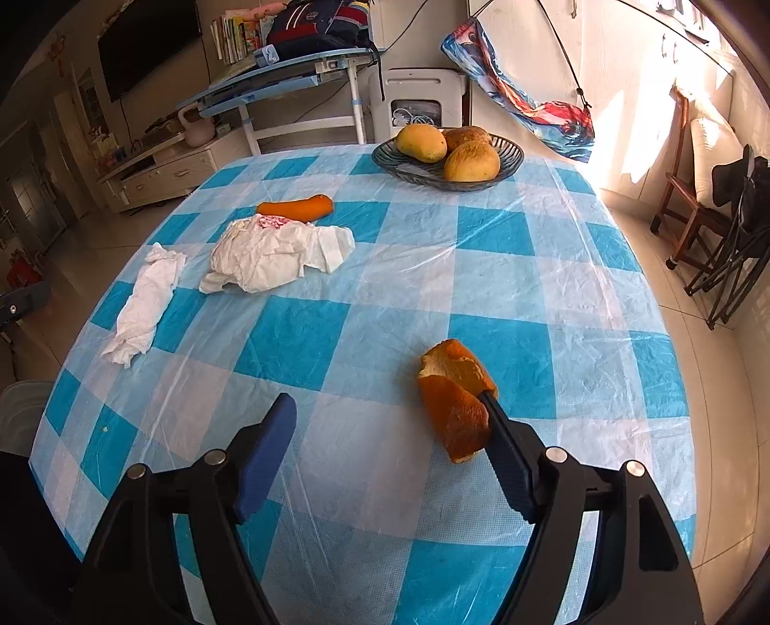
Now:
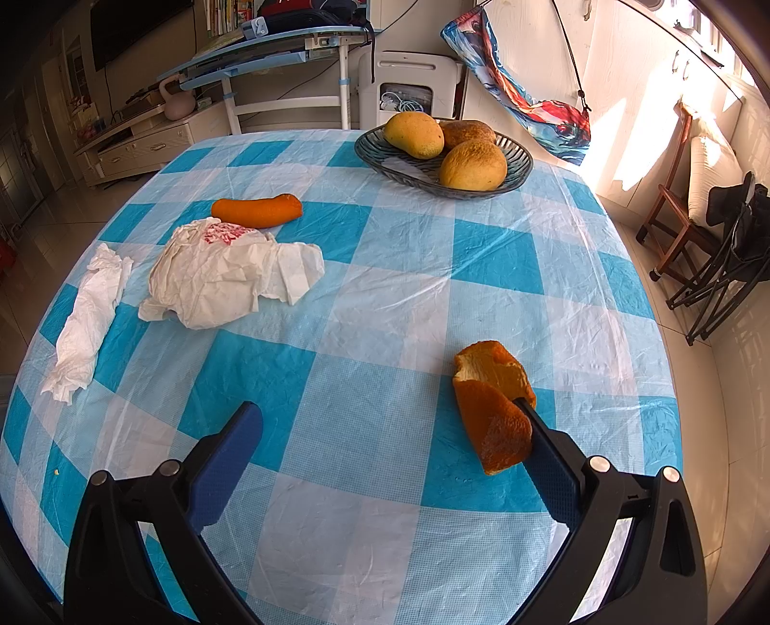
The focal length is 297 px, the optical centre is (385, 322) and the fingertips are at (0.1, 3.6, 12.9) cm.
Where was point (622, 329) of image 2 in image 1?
[608, 279]
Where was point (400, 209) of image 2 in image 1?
[413, 202]
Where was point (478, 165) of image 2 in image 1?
[474, 161]
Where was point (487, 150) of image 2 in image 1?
[481, 148]
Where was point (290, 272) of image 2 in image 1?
[328, 247]
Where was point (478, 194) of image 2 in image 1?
[476, 185]
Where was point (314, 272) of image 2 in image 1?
[346, 247]
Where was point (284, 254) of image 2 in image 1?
[323, 233]
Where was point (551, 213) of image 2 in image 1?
[542, 196]
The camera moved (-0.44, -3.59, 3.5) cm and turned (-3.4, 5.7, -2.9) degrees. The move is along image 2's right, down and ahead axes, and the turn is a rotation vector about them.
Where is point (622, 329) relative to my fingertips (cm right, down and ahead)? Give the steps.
Same point in image 1: (608, 279)
Lens distortion: too large to triangulate
Depth ≈ 13.7 cm
Right of the camera ≈ 14.2 cm
Down from the camera ≈ 0.4 cm
From the fingertips = (right, down, depth) − fingertips = (14.2, 0.4, 13.7) − (0.1, 3.6, 12.9) = (14.1, -3.2, 0.8) cm
If I closed now, would that point be between the fingertips? no
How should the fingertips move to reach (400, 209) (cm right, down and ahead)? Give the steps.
Same point in image 1: (413, 202)
Lens distortion: too large to triangulate
Depth ≈ 19.2 cm
Right of the camera ≈ 1.0 cm
Down from the camera ≈ -7.7 cm
From the fingertips = (right, down, depth) − fingertips = (1.0, -7.7, 19.2) − (0.1, 3.6, 12.9) = (0.9, -11.3, 6.3) cm
If I closed now, would that point be between the fingertips? no
